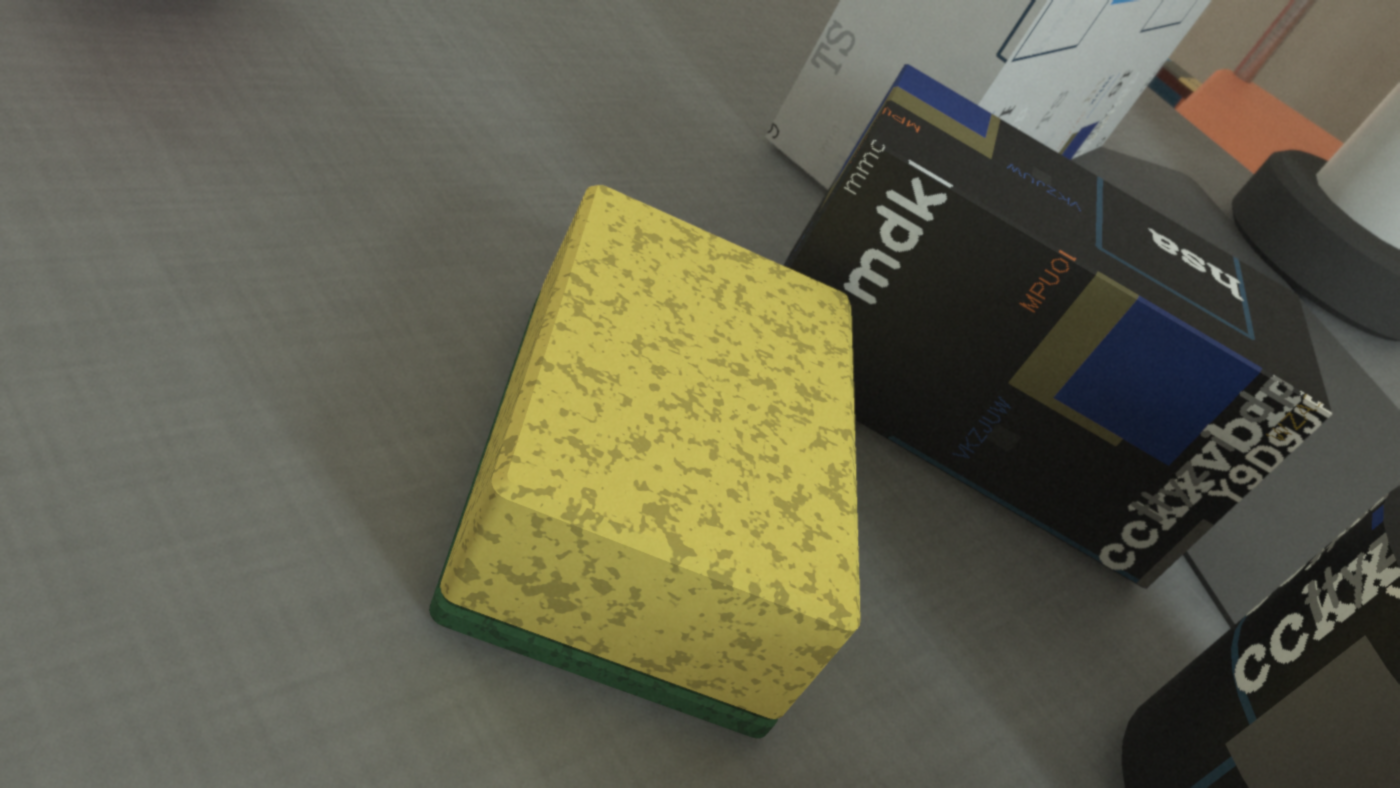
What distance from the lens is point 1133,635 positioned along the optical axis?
30.9 cm

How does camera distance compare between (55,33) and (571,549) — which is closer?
(571,549)

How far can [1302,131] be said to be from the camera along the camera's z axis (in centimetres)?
150.9

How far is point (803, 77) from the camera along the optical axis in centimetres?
40.6

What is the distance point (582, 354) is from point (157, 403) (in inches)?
3.17

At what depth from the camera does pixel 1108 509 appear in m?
0.312

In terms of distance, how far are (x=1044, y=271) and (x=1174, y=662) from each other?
10.9 cm

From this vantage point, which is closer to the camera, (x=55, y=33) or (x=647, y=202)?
(x=55, y=33)

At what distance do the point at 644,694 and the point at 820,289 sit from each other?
0.359 ft

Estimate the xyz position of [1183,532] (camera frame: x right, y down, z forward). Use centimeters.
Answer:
(12.5, 3.6, 30.9)

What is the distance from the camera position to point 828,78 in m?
0.401

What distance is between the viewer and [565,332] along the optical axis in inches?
9.11

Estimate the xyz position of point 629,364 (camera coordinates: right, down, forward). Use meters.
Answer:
(-0.014, -0.006, 0.233)

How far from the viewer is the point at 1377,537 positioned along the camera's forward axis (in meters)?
0.221

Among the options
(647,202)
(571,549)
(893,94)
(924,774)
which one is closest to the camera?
(571,549)

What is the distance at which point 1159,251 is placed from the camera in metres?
0.308

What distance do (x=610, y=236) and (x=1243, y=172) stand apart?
1.713 ft

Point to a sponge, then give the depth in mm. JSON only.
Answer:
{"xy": [668, 474], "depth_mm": 215}
